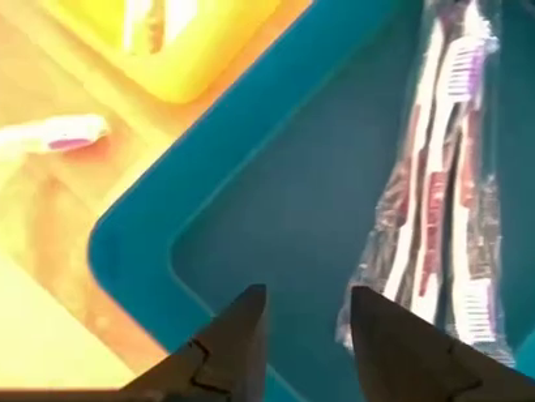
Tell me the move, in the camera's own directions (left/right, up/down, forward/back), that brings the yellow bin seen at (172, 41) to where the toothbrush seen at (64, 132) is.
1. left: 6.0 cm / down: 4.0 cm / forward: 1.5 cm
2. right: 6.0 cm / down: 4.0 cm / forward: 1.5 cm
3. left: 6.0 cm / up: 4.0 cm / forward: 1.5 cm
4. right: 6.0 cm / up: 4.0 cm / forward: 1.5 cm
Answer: 1
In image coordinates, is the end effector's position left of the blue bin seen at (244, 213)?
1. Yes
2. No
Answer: 2
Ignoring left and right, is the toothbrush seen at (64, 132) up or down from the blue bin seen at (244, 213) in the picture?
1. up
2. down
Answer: 1
